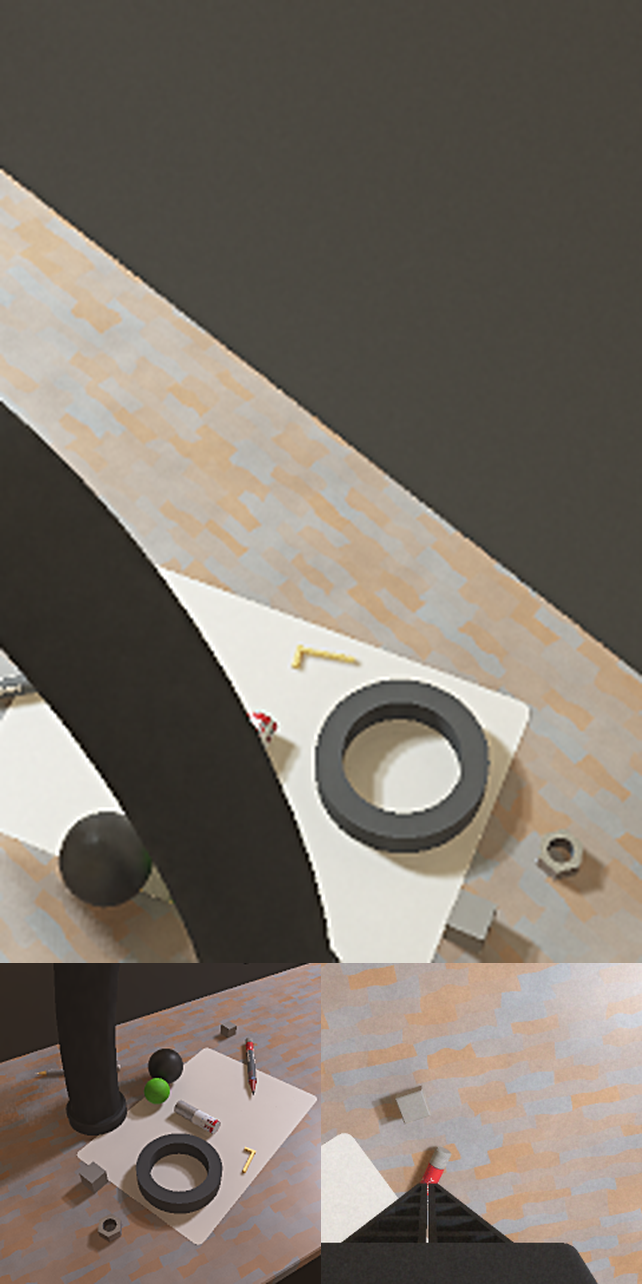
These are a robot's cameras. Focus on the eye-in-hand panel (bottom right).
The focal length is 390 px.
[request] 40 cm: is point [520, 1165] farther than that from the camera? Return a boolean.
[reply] False
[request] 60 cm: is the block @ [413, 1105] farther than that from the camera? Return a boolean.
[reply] False
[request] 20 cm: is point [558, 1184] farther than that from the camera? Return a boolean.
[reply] True
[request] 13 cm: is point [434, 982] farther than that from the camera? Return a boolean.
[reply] True
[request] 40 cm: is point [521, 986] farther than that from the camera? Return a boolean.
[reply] False
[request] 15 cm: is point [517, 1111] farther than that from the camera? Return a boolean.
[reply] True
